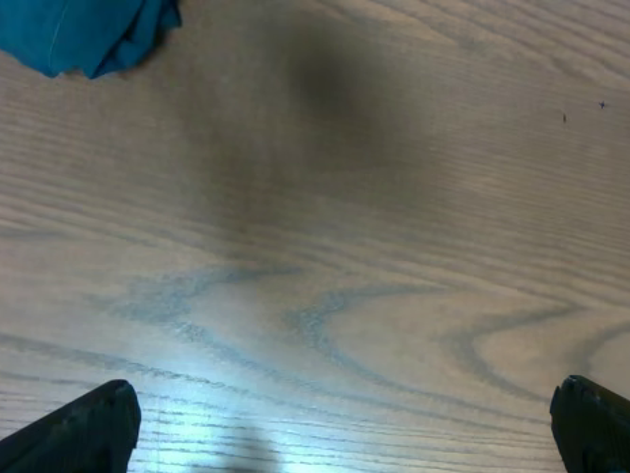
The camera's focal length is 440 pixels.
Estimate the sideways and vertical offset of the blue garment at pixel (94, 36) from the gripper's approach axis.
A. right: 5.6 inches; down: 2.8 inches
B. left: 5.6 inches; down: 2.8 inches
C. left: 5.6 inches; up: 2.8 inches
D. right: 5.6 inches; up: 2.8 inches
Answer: C. left: 5.6 inches; up: 2.8 inches
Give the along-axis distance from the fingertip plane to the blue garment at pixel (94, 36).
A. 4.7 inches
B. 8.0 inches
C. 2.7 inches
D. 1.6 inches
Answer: B. 8.0 inches
